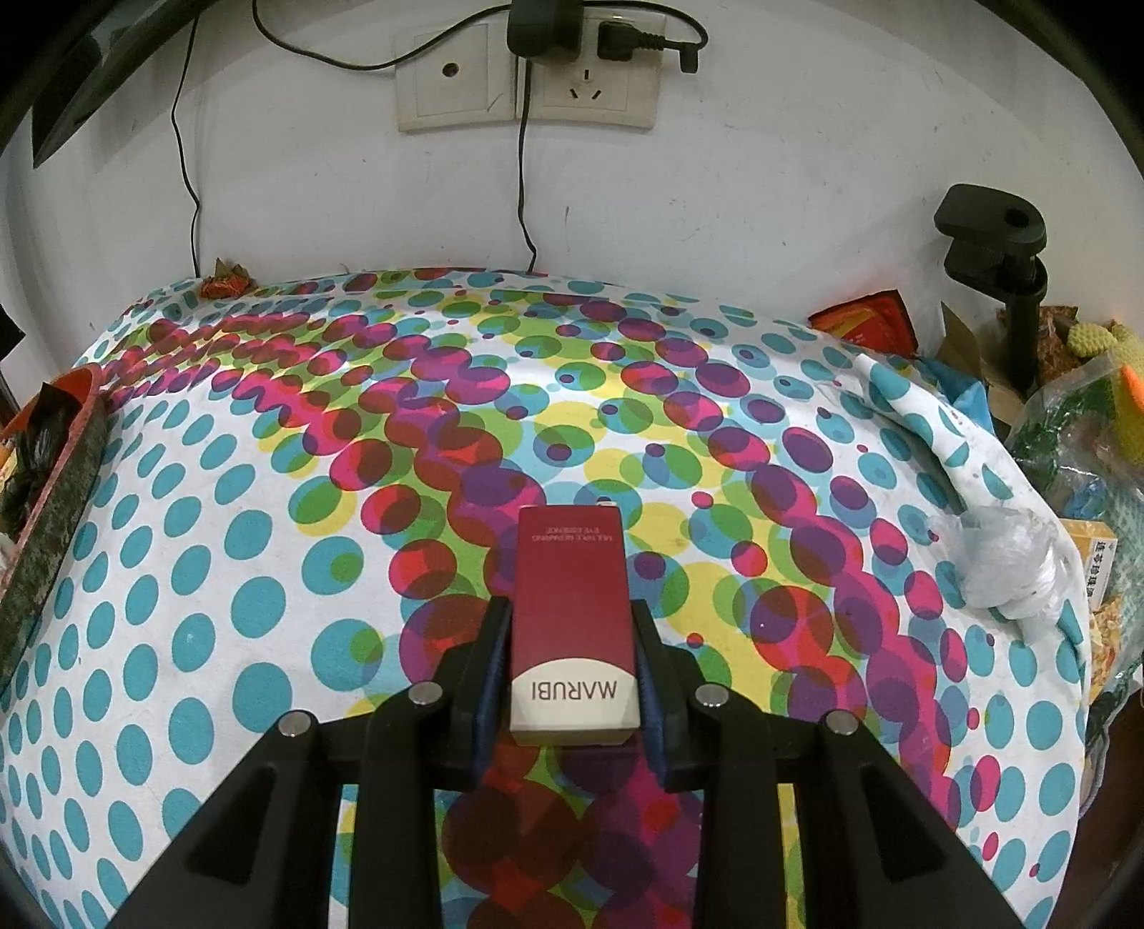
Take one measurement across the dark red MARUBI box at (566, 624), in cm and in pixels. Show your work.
Physical size ≈ 2.8 cm
Opposite edges: (512, 624), (632, 624)
Size in the image = 632 - 512 = 120 px
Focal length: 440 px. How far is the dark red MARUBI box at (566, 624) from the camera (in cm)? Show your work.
Distance = focal length * physical size / size in the image = 440 * 2.8 / 120 = 10.3 cm
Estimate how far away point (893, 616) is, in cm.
12.7
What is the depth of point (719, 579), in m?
0.140
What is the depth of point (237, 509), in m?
0.150
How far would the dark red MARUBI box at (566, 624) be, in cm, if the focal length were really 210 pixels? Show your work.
Distance = focal length * physical size / size in the image = 210 * 2.8 / 120 = 4.9 cm
